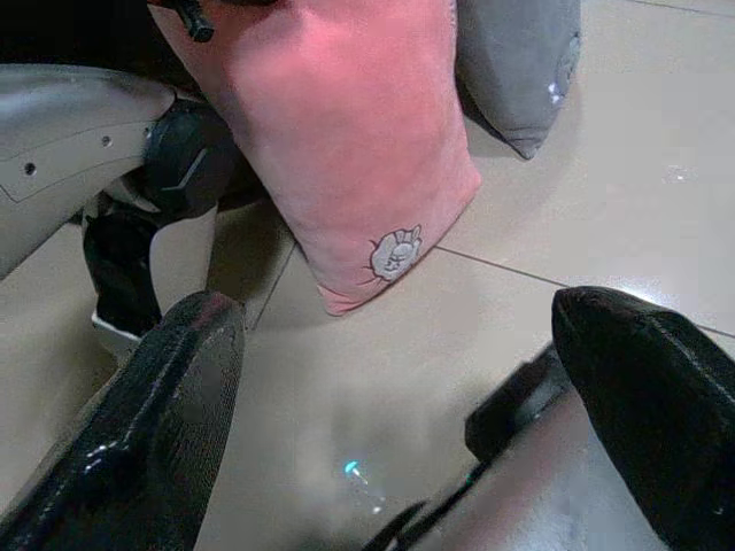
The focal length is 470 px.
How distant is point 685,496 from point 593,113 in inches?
22.72

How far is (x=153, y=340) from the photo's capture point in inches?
2.90

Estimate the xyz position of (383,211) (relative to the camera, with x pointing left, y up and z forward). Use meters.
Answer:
(-0.014, 0.051, 0.418)

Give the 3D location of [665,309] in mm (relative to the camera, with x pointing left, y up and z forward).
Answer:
(-50, -7, 78)

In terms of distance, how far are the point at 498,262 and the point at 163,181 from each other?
1.131ft

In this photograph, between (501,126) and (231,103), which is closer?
(231,103)

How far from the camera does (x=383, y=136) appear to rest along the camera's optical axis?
0.354m

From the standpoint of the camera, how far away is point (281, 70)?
290 millimetres

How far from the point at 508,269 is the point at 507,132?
170 millimetres

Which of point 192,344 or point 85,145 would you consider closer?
point 192,344

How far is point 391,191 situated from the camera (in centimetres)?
40.4

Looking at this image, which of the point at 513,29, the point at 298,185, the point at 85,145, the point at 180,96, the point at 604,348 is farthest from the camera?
the point at 513,29

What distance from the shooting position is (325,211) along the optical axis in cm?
39.8

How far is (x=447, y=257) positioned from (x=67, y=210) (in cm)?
36.7

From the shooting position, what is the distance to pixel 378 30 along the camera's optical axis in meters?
0.299

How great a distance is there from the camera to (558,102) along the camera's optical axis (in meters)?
0.529

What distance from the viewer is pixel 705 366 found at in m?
0.065

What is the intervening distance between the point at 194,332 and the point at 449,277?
44.7 cm

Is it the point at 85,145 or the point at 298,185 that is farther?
the point at 298,185

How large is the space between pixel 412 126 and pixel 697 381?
32.7 centimetres

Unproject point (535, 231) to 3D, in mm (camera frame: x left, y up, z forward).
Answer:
(-183, 41, 509)

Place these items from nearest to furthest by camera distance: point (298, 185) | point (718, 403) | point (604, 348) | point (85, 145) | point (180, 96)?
point (718, 403), point (604, 348), point (85, 145), point (180, 96), point (298, 185)

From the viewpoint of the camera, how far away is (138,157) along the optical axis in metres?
0.275
